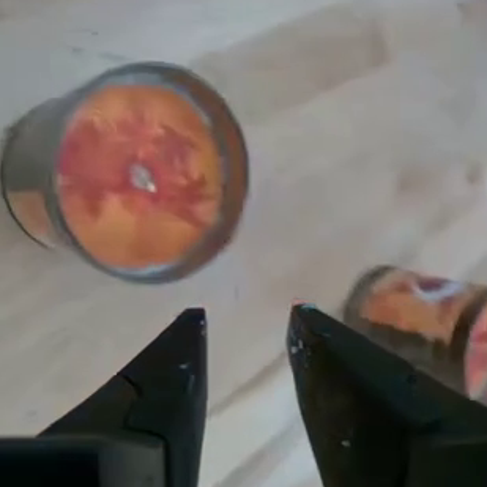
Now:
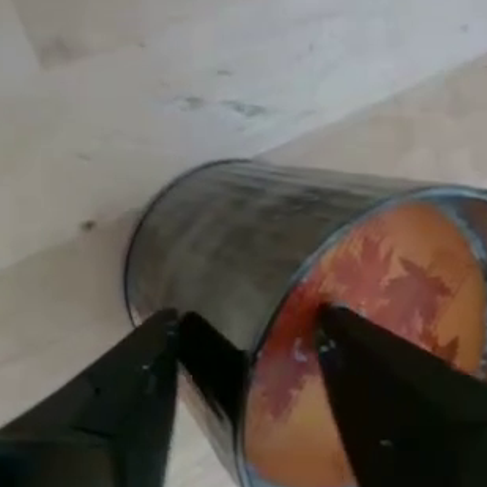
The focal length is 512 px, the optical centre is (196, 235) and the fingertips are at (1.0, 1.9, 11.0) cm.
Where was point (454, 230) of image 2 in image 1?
[191, 108]
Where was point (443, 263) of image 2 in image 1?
[188, 128]
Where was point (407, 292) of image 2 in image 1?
[168, 144]
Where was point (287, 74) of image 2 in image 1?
[140, 35]
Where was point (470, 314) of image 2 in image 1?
[209, 160]
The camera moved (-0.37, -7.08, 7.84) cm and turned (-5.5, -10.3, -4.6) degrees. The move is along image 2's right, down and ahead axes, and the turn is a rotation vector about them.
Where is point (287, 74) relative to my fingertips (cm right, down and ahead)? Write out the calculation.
Match in image 1: (140, 35)
Lens distortion: small
With the camera's turn undone = (140, 35) rotated by (5.5, 10.3, 4.6) degrees = (251, -24)
Shift in y = -24 - 74 = -98 px
Pixels from centre = -24 - 235 = -259 px
Depth = (focal length * move down - pixels from centre * move ahead) / shift = (512 * (-7.08) - (-259) * 7.84) / (-98) = (-3624.96 - (-2030.56)) / (-98) = -1594.4 / (-98) = 16.3 cm
Right of the camera = (x - centre x) * depth / focal length = (287 - 196) * 16.3 / 512 = 2.9 cm
Down from the camera = (y - centre y) * depth / focal length = (74 - 235) * 16.3 / 512 = -5.1 cm
From the fingertips = (right, down, depth) - fingertips = (2.9, -5.1, 16.3) - (1.0, 1.9, 11.0) = (1.9, -7.0, 5.3) cm
Between the fingers? no
